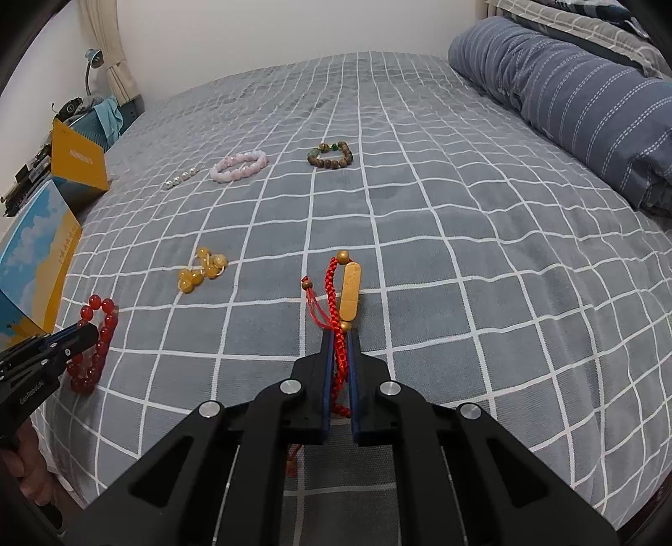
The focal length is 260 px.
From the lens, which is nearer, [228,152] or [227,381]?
[227,381]

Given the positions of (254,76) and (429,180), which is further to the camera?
(254,76)

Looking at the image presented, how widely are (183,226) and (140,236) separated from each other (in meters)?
0.069

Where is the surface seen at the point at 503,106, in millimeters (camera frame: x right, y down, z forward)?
(425, -445, 482)

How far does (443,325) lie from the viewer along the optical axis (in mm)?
137

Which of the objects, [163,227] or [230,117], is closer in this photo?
[163,227]

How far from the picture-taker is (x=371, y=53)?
29.48 inches

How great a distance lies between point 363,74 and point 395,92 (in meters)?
0.248

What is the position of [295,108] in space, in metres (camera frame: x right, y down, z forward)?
(-0.105, -0.364, 0.479)

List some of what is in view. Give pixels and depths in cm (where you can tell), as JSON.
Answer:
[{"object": "bed", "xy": [420, 189], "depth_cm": 21.5}, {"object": "rolled striped duvet", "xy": [567, 97]}]

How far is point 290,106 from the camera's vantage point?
50.0 cm

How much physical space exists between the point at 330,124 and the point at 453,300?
35.4cm

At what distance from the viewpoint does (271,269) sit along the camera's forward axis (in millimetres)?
172

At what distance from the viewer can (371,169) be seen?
0.244 meters

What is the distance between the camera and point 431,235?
0.584ft

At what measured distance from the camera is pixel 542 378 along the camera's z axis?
0.106 meters

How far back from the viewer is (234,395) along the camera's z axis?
11.9cm

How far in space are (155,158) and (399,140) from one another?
0.508 metres
